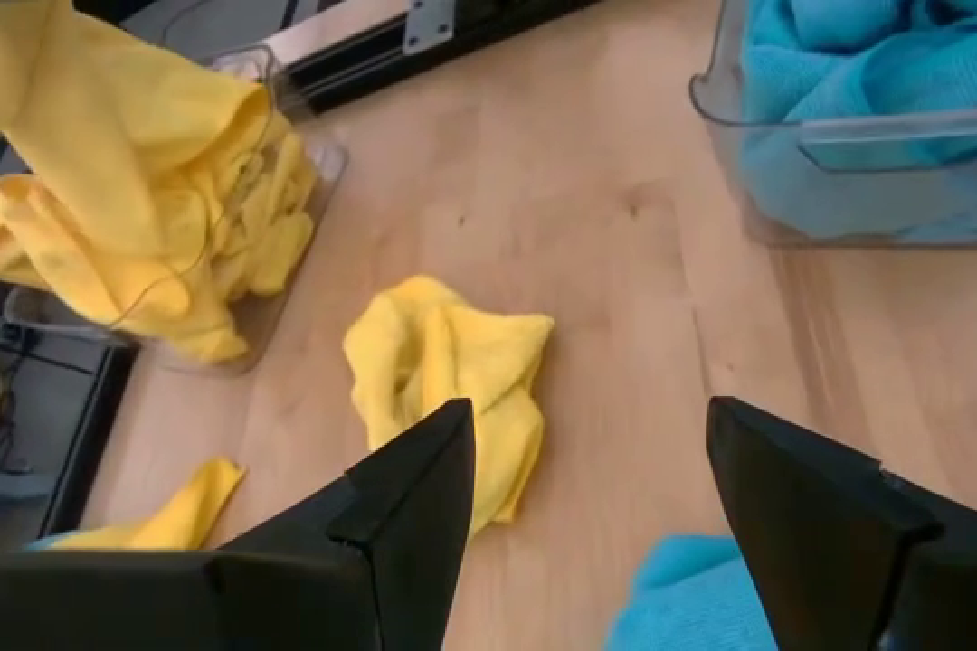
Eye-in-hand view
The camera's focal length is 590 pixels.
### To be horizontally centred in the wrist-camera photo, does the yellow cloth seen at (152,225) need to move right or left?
Right

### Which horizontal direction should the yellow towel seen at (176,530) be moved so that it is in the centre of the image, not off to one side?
Right

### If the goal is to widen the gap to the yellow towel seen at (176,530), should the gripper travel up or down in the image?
Up

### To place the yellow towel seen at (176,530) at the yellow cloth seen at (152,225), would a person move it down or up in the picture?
Up

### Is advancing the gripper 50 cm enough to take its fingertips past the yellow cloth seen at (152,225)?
Yes

